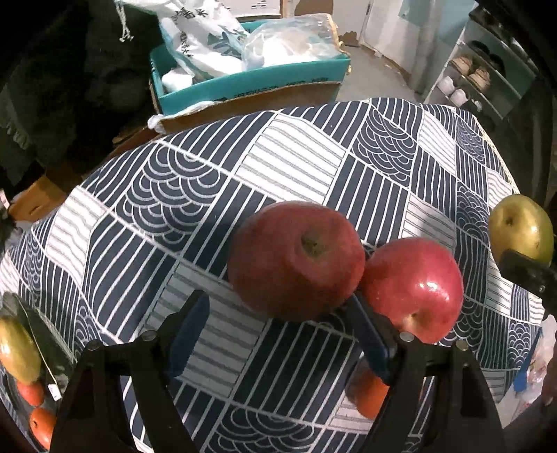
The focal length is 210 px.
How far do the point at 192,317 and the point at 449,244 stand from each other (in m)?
0.233

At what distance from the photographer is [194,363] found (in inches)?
4.40

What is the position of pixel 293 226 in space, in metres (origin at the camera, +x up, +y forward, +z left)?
(0.004, 0.096, -0.007)

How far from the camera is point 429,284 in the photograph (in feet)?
0.288

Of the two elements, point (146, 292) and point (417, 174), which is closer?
point (146, 292)

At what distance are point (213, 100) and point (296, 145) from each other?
0.654 feet

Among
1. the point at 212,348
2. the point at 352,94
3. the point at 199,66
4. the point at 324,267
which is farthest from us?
the point at 352,94

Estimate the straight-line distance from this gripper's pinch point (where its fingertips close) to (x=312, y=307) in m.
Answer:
0.039

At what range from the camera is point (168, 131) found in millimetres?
282

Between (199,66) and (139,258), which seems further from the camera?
(199,66)

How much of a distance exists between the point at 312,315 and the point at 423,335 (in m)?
0.071

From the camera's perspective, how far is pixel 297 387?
11.8cm

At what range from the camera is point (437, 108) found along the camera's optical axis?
214 millimetres

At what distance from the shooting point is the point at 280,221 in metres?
0.098

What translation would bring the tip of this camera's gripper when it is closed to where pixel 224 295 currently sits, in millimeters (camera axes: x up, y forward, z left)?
(-5, 4, 34)

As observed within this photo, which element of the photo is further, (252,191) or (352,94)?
(352,94)

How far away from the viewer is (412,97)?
88.9 cm

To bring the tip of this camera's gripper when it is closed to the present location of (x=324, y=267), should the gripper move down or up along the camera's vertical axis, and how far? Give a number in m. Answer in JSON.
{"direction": "up", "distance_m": 0.020}

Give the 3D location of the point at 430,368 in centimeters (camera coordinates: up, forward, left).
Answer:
(-5.2, 5.5, -6.0)

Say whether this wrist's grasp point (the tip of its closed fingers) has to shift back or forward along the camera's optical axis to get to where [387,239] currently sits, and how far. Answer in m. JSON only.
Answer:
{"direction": "forward", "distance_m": 0.034}

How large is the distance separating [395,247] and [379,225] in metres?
0.062

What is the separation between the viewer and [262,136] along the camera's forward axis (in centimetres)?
16.1

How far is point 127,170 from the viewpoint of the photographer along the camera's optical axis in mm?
143

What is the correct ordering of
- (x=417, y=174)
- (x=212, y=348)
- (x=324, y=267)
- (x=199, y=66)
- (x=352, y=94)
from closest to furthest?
(x=324, y=267)
(x=212, y=348)
(x=417, y=174)
(x=199, y=66)
(x=352, y=94)

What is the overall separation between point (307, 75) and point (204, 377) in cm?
42.2

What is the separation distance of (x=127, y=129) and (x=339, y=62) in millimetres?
606

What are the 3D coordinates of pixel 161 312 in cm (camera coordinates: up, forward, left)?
(-5.1, 11.9, 7.6)
